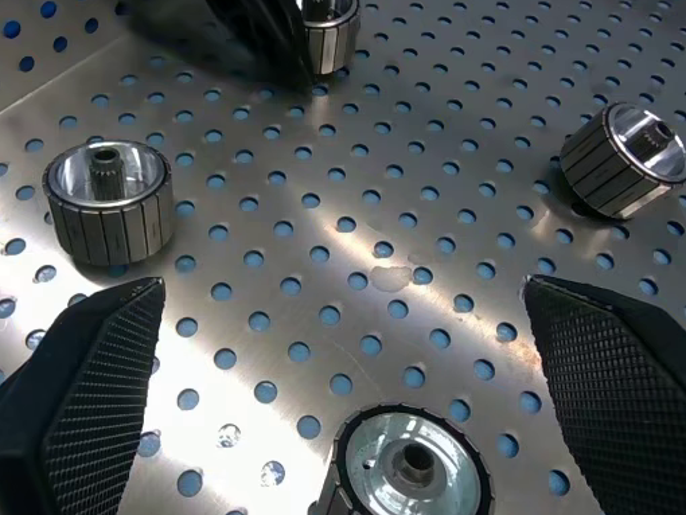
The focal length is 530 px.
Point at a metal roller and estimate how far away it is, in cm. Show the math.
Location: (106, 188)
Endpoints: (103, 141), (114, 264)
Apparent size = √((114 - 103)² + (264 - 141)²) = 123 px
True size ≈ 4.2 cm
Depth = focal length · true size / apparent size = 530 · 4.2 / 123 = 18.1 cm
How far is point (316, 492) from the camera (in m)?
0.15
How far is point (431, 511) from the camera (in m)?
0.12
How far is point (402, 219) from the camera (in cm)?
20.8
